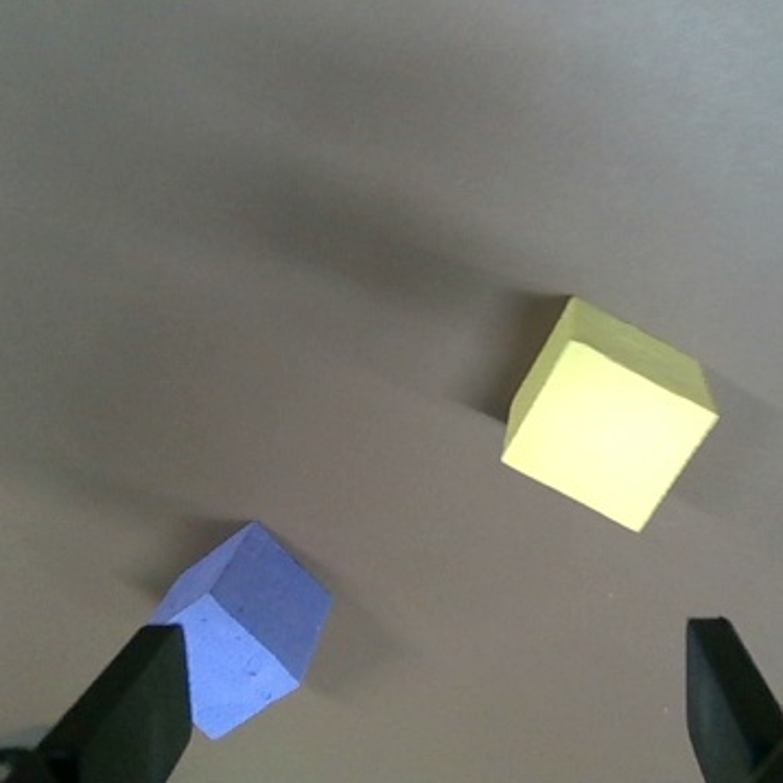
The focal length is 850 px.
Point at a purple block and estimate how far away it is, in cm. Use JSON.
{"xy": [250, 609], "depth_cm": 38.2}
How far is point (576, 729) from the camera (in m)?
0.446
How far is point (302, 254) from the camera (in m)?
0.374
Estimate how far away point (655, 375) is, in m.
0.327
